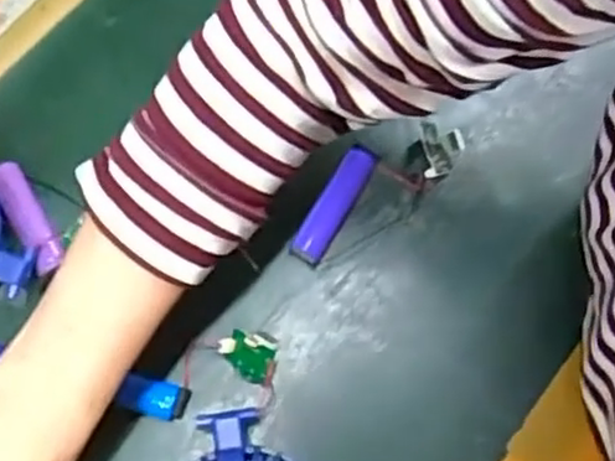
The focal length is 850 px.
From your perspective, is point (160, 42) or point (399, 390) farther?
point (160, 42)

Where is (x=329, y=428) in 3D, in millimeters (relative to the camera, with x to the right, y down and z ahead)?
(11, 102, 441)

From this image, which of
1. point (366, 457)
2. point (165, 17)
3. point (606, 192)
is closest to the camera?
point (606, 192)

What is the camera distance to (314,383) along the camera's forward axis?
0.446m

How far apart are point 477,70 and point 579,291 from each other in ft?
0.607

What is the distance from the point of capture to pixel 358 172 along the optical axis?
0.464m

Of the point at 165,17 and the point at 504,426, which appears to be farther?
the point at 165,17

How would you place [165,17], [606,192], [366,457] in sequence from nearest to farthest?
[606,192] < [366,457] < [165,17]

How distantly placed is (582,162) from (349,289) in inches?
5.76

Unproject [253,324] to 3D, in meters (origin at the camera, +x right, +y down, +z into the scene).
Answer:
(-0.028, 0.049, 0.449)

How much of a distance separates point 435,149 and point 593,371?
0.145 meters

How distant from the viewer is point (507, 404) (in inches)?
17.67

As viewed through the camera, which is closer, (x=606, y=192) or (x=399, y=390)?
(x=606, y=192)

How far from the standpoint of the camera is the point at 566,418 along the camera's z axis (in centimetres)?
44.1

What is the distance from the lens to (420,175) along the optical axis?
0.479m

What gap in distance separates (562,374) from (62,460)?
251 millimetres

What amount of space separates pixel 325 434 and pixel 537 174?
0.184 m

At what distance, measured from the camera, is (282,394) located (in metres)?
0.441

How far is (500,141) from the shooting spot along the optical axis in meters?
0.471

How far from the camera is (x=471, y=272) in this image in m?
0.469

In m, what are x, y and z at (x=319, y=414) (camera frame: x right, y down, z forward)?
(0.006, 0.096, 0.442)

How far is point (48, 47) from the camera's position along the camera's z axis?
1.595 ft

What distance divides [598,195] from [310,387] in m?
0.174
